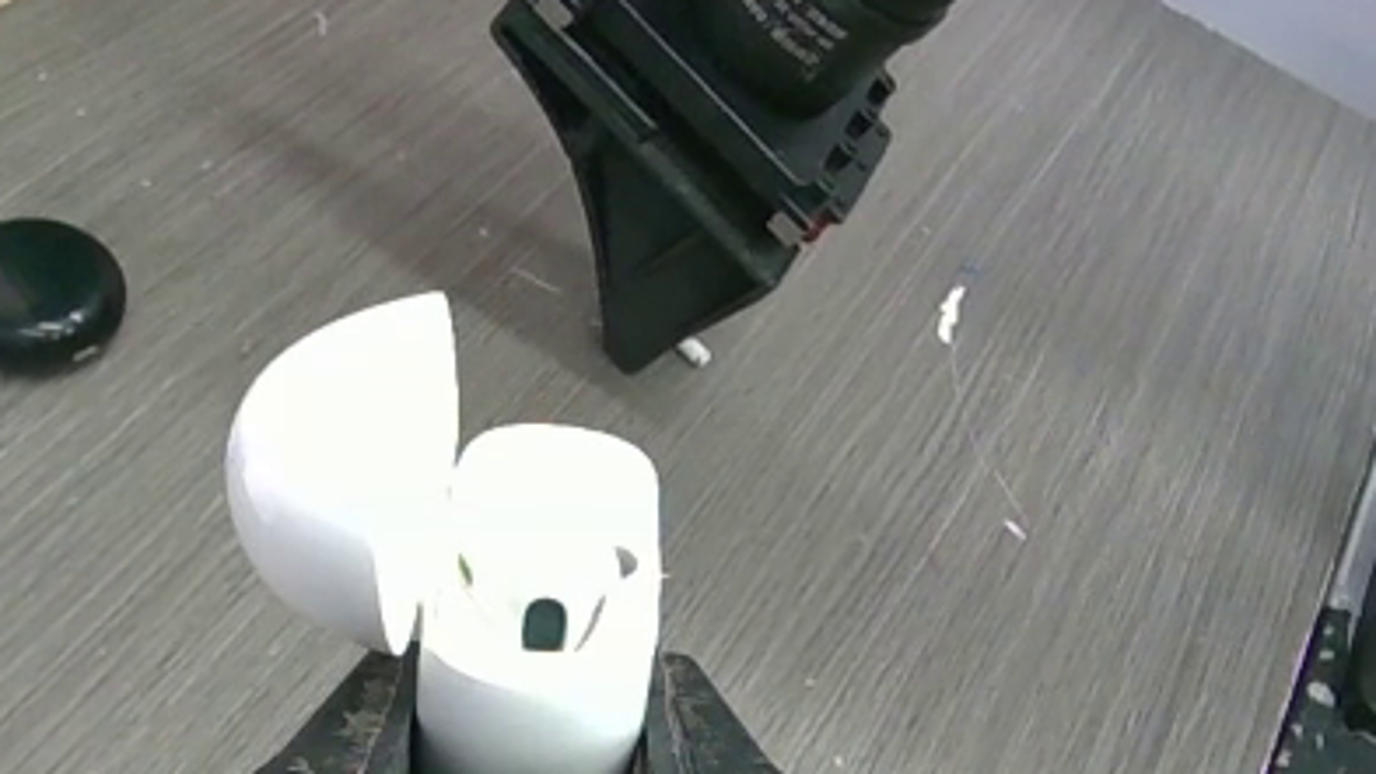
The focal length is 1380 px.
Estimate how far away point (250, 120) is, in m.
0.454
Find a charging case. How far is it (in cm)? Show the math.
Location: (509, 551)
Opposite edges: (320, 334), (631, 761)
Span in the image = sqrt((631 - 320)^2 + (761 - 334)^2) = 528 px
Actual span ≈ 4.7 cm
Distance = focal length * actual span / span in the image = 1380 * 4.7 / 528 = 12.3 cm
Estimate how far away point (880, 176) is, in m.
0.514
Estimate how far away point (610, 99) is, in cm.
34.4
